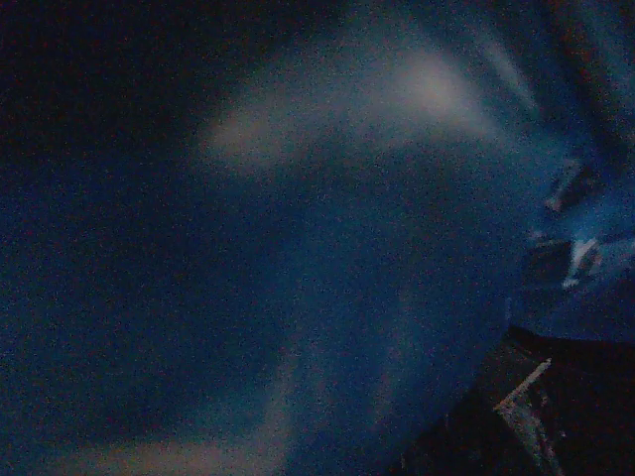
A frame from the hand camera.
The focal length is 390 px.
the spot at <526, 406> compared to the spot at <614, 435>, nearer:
spot at <614, 435>
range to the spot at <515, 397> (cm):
8.2
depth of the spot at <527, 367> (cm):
7.8
